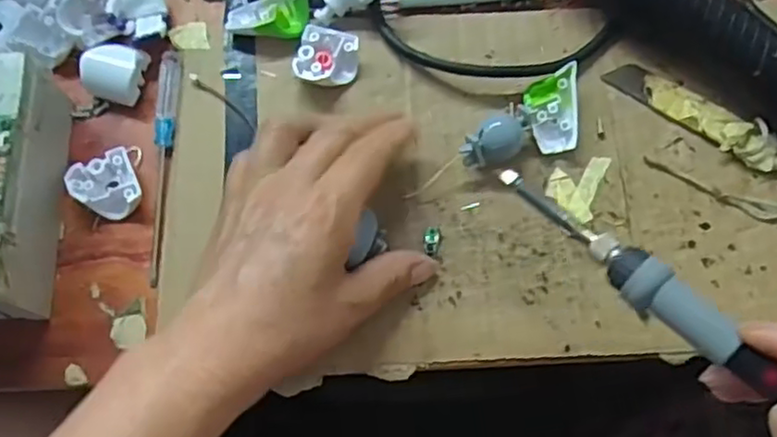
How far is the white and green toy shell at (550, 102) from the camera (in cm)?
35.2
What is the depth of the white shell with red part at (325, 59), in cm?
36.2
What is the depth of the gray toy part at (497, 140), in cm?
34.6
